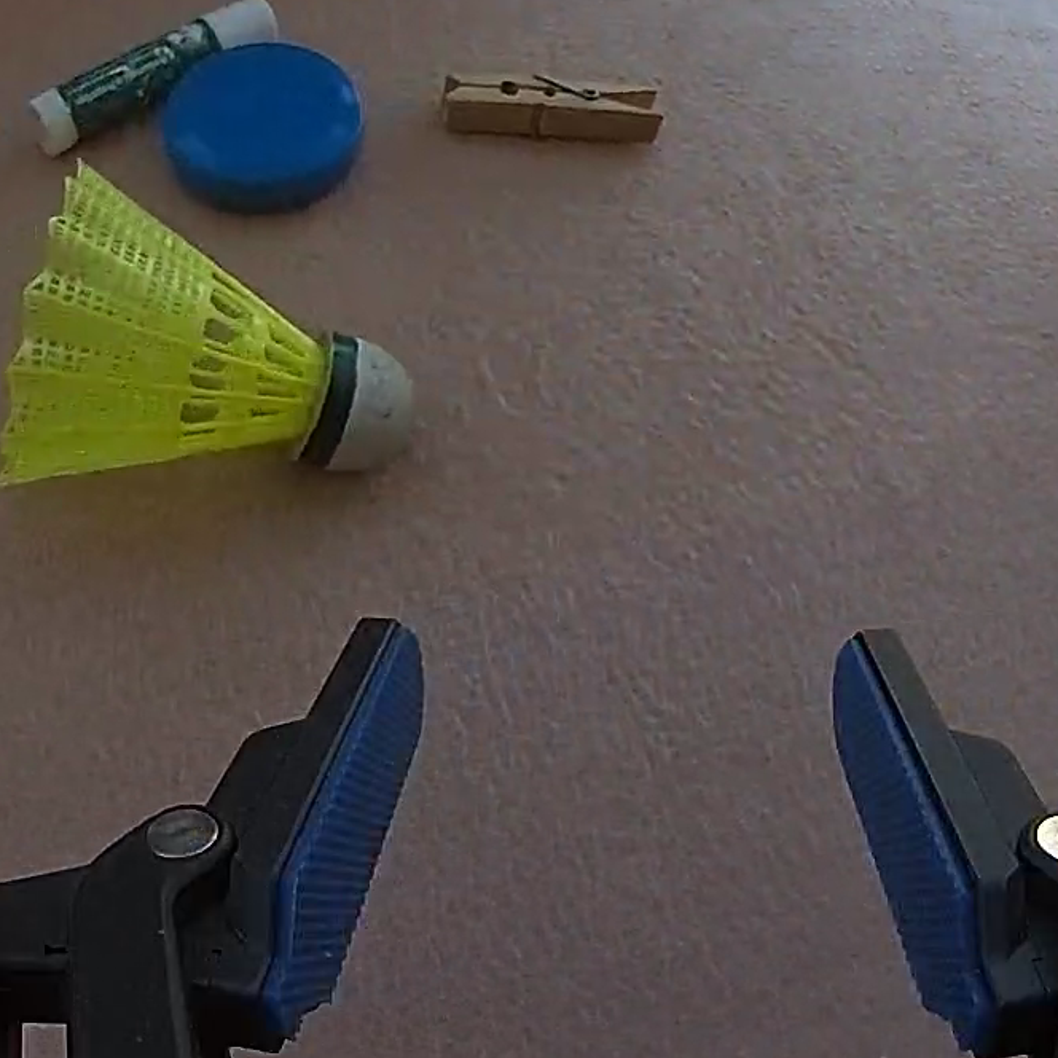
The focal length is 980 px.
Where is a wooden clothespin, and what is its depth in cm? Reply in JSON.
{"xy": [553, 107], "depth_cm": 25.3}
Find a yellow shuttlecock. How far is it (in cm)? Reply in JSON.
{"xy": [179, 359], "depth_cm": 15.6}
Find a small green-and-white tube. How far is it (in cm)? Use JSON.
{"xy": [150, 72], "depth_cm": 21.6}
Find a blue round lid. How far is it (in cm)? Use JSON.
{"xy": [262, 131], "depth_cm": 21.8}
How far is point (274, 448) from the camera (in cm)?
19.5
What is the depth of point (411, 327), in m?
0.22
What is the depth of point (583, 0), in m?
0.30
